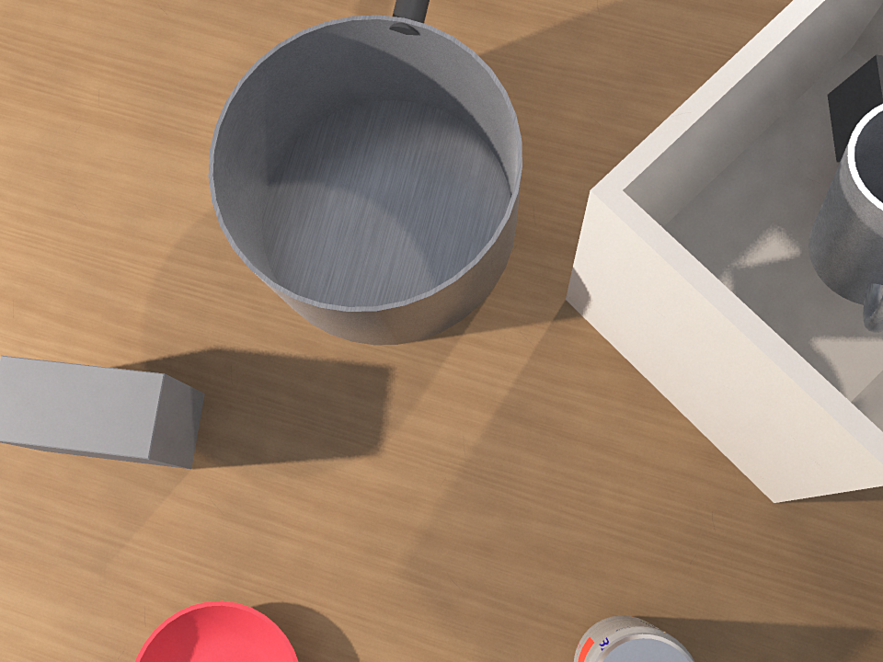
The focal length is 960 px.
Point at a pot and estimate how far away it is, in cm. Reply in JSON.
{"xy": [371, 176], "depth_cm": 72.2}
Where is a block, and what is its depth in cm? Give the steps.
Position in the image: (98, 412)
Edge pixels: (92, 456), (103, 366)
Apparent size = √((103 - 92)² + (456 - 366)²) = 91 px
Real size ≈ 5.7 cm
Distance = focal length · real size / apparent size = 960 · 5.7 / 91 = 60.1 cm
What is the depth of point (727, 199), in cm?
70.0
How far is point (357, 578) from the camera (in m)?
0.662
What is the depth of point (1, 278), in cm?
72.9
